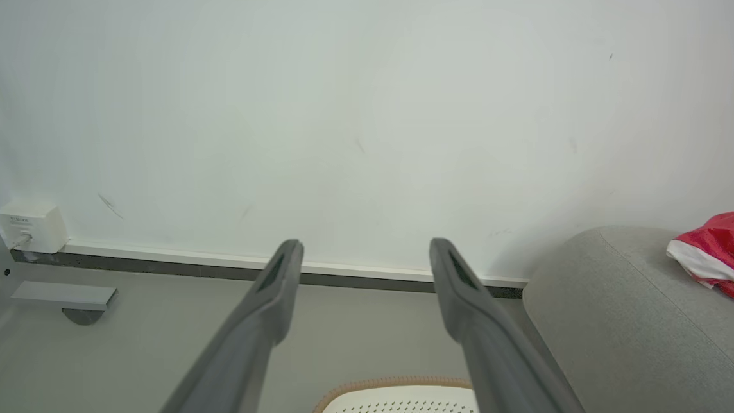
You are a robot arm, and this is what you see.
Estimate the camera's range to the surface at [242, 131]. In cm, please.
Roughly 55.8 cm from the viewpoint.
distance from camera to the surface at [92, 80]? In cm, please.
Around 48.8 cm.
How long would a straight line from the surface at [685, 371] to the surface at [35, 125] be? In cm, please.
Approximately 105.9 cm.
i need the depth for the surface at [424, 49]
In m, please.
0.523 m.
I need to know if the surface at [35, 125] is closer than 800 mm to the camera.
Yes
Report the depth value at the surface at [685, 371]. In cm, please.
Its depth is about 38.5 cm.
